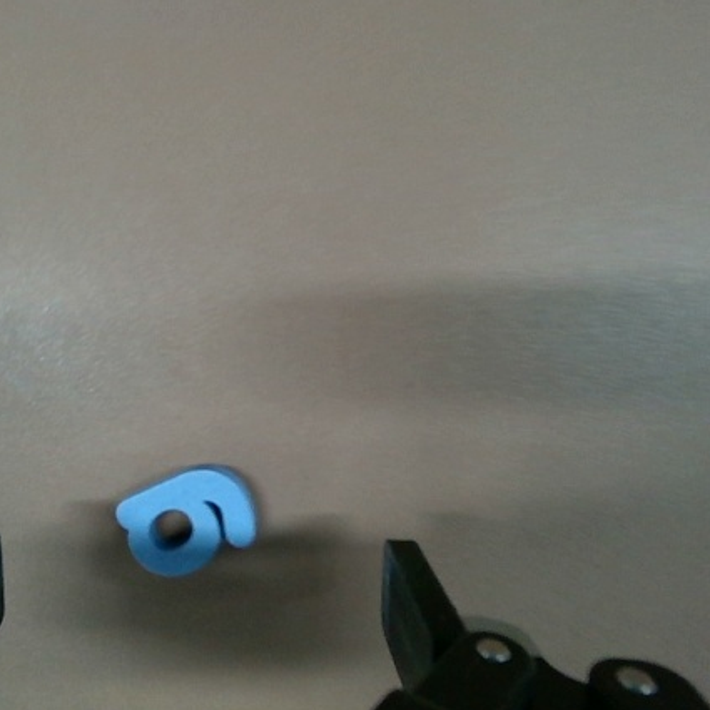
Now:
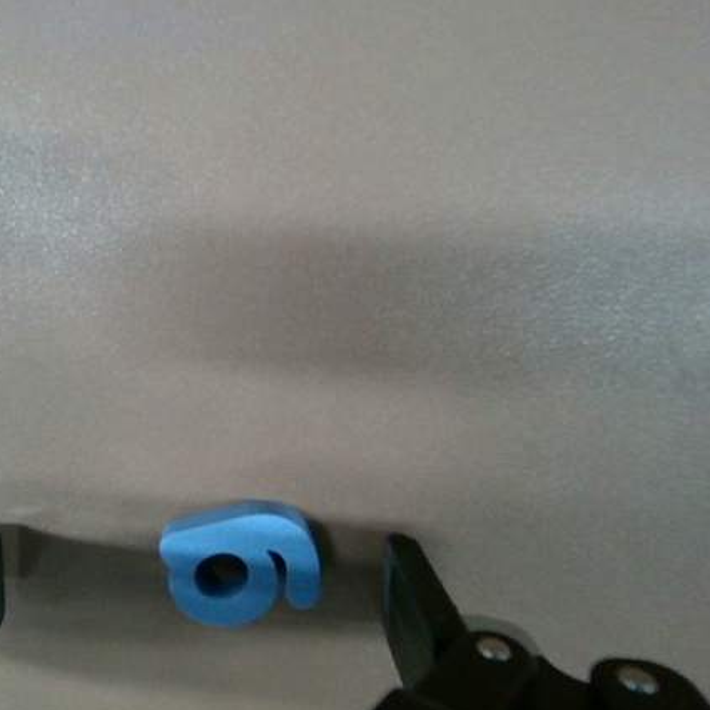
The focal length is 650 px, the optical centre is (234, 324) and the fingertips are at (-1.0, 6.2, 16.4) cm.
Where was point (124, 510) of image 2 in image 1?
[88, 489]
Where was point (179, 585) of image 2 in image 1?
[137, 543]
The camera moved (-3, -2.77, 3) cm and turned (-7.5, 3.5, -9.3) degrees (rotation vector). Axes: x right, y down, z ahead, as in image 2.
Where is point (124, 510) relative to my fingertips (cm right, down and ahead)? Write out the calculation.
In image 1: (88, 489)
Lens distortion: small
Without the rotation = (88, 489) rotated by (7.5, -3.5, 9.3) degrees = (32, 375)
Disparity in y = 375 - 510 = -135 px
Pixels from centre = 375 - 324 = 51 px
Depth = (focal length * move down - pixels from centre * move ahead) / disparity = (650 * (-2.77) - 51 * 3) / (-135) = (-1800.5 - 153) / (-135) = -1953.5 / (-135) = 14.5 cm
Right of the camera = (x - centre x) * depth / focal length = (124 - 234) * 14.5 / 650 = -2.5 cm
Down from the camera = (y - centre y) * depth / focal length = (510 - 324) * 14.5 / 650 = 4.1 cm
Offset = (right, down, depth) - fingertips = (-2.5, 4.1, 14.5) - (-1.0, 6.2, 16.4) = (-1.5, -2.1, -1.9) cm
Between the fingers? no
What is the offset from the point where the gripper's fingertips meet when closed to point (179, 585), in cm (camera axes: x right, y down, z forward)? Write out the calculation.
In image 1: (137, 543)
Lens distortion: small
Without the rotation = (137, 543) rotated by (7.5, -3.5, 9.3) degrees = (73, 433)
Disparity in y = 433 - 585 = -152 px
Pixels from centre = 433 - 324 = 109 px
Depth = (focal length * move down - pixels from centre * move ahead) / disparity = (650 * (-2.77) - 109 * 3) / (-152) = (-1800.5 - 327) / (-152) = -2127.5 / (-152) = 14.0 cm
Right of the camera = (x - centre x) * depth / focal length = (179 - 234) * 14.0 / 650 = -1.2 cm
Down from the camera = (y - centre y) * depth / focal length = (585 - 324) * 14.0 / 650 = 5.6 cm
Offset = (right, down, depth) - fingertips = (-1.2, 5.6, 14.0) - (-1.0, 6.2, 16.4) = (-0.2, -0.6, -2.4) cm
Between the fingers? yes
